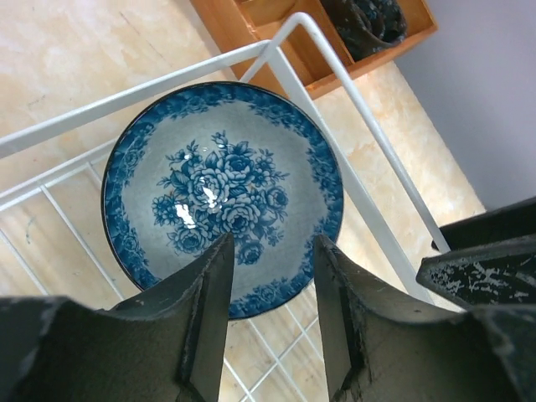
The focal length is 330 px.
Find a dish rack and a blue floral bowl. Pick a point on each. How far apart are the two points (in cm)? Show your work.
Dish rack: pixel (266, 52), depth ≈ 18.3 cm
Blue floral bowl: pixel (220, 158), depth ≈ 19.3 cm
Difference in the image plane ≈ 6.4 cm
Depth difference = 19.3 − 18.3 = 1.0 cm
Total distance = √(difference in the image plane² + depth difference²) = √(6.4² + 1.0²) = 6.5 cm
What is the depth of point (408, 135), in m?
0.399
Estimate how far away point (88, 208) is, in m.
0.220
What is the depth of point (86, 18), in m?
0.243
